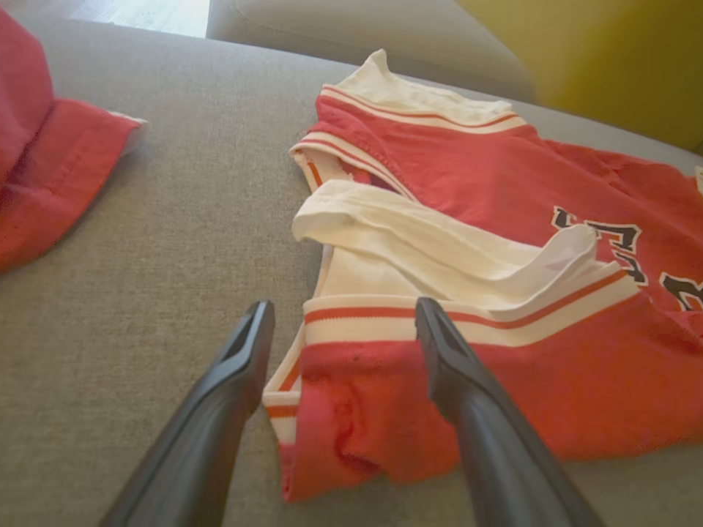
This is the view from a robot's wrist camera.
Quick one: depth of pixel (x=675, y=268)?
21.8cm

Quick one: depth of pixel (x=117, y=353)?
11.5cm

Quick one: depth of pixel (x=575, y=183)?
23.8cm

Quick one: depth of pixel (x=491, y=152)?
24.1cm

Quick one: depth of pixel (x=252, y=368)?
8.2cm

